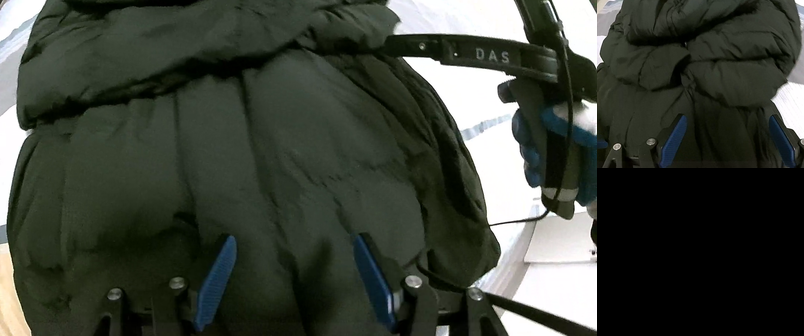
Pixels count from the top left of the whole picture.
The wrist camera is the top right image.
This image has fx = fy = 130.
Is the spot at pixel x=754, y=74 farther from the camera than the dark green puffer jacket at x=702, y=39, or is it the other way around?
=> the dark green puffer jacket at x=702, y=39
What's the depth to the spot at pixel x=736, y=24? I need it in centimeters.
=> around 18 cm
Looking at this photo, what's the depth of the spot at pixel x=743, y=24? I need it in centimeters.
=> around 17 cm
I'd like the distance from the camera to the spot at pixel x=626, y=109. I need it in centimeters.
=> around 21 cm
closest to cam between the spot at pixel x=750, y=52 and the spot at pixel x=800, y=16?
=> the spot at pixel x=750, y=52
